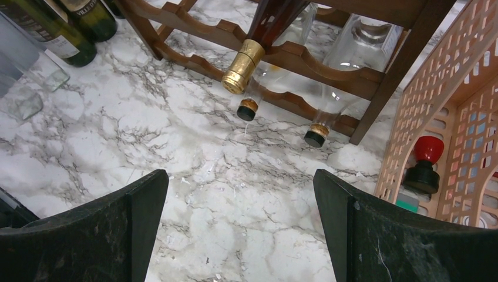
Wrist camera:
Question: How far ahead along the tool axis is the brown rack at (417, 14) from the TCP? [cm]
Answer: 11.0cm

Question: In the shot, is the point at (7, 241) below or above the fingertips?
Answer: below

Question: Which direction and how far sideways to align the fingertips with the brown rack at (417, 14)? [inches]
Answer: 5.1in right

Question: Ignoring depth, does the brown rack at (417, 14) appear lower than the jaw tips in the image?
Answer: no

